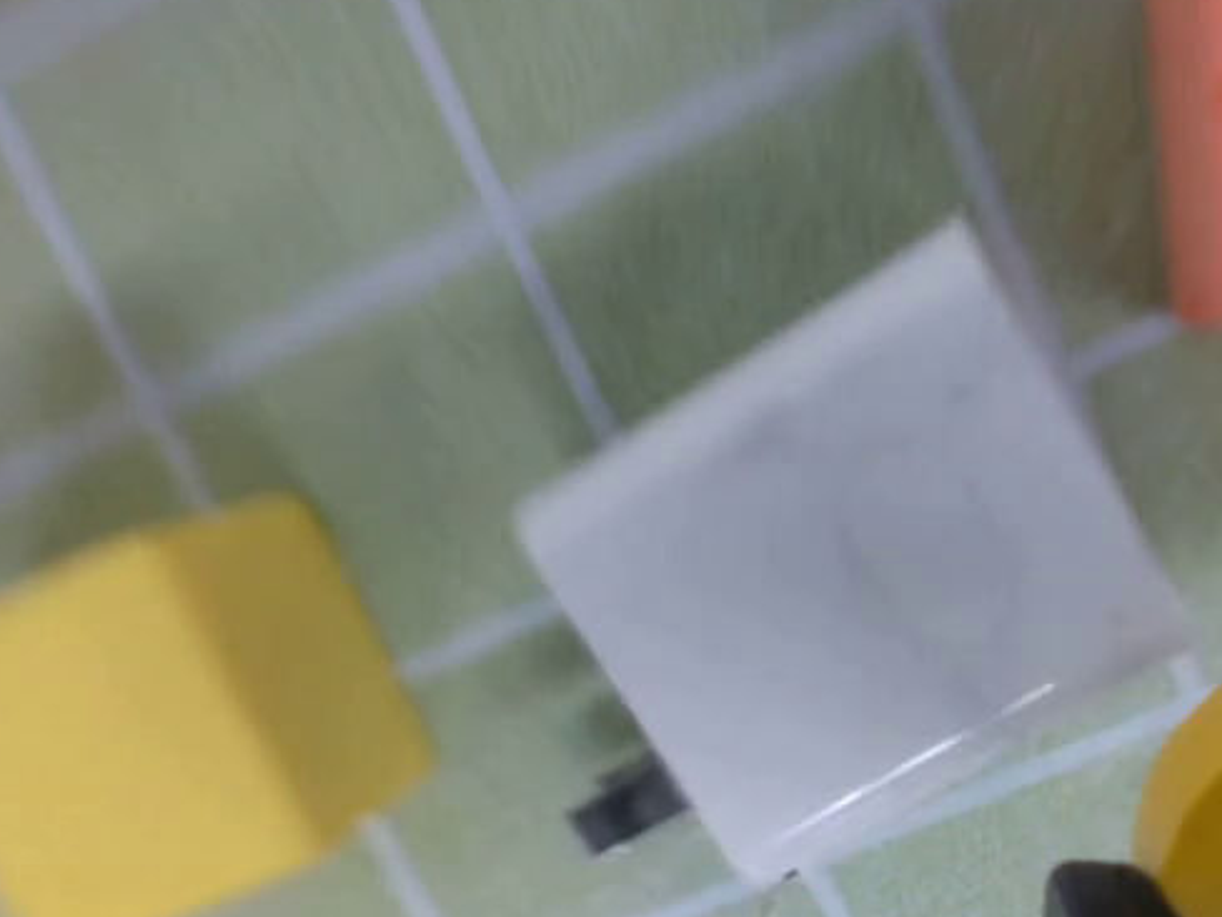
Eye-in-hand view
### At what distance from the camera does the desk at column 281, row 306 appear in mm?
174

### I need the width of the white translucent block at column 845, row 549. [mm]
50

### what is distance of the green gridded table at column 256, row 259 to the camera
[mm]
173

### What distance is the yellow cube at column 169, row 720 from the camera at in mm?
151

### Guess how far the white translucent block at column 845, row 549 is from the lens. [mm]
141

